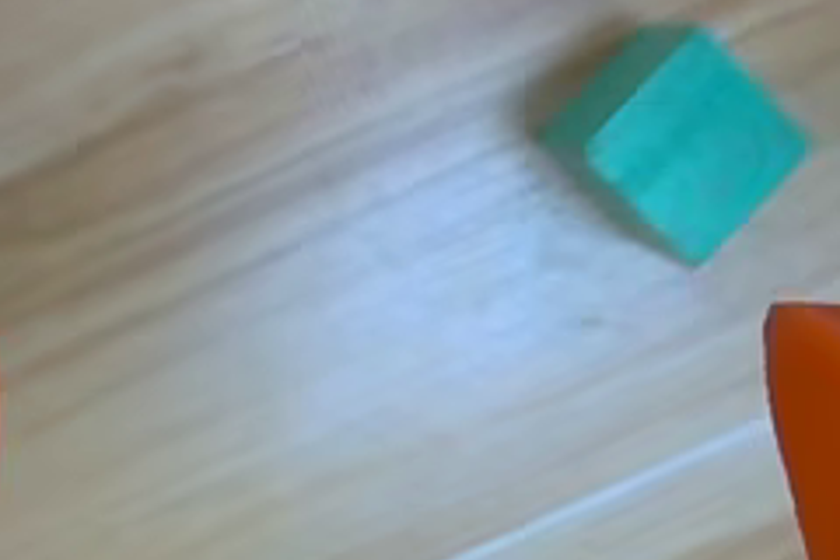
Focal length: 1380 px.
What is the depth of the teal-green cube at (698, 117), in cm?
30.9
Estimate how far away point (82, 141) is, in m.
0.339
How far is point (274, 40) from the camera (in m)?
0.339
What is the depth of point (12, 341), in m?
0.346
